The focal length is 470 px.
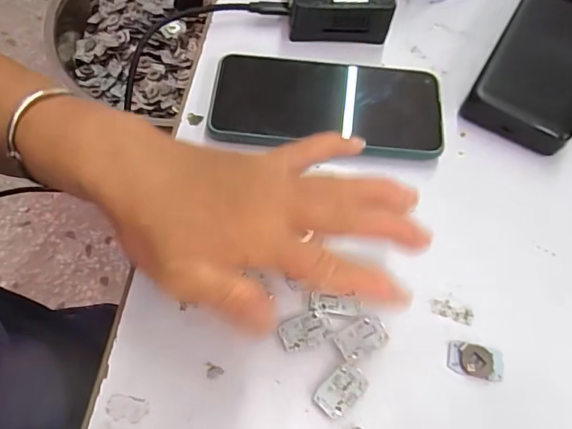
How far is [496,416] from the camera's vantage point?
10.15 inches

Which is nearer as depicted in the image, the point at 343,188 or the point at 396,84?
the point at 343,188

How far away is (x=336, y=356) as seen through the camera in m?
0.26

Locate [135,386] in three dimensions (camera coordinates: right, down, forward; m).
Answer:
(-0.083, 0.094, 0.246)

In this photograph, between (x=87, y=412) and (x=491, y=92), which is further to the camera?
(x=491, y=92)

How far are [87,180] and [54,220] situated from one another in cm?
101.3

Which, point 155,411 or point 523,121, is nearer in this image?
point 155,411

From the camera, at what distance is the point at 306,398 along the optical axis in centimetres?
25.0

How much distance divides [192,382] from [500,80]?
290 millimetres

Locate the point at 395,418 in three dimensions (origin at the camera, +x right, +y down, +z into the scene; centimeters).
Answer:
(5.9, 11.1, 25.1)

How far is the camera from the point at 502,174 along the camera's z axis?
13.24 inches

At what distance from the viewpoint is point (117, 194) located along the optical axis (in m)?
0.22

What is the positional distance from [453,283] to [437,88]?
0.15m

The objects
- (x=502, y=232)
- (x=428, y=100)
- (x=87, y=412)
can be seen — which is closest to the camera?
(x=87, y=412)

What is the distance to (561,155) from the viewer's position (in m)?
0.34

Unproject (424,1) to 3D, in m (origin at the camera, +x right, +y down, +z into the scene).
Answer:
(0.117, -0.181, 0.419)

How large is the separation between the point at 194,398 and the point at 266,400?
0.04 meters

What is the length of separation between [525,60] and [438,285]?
18.5 cm

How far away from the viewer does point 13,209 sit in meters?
1.15

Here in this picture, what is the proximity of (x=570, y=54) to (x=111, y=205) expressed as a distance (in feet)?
1.12

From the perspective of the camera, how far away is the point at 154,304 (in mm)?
267

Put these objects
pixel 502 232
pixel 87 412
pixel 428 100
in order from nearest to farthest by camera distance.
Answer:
1. pixel 87 412
2. pixel 502 232
3. pixel 428 100

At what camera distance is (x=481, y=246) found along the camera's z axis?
1.007 feet
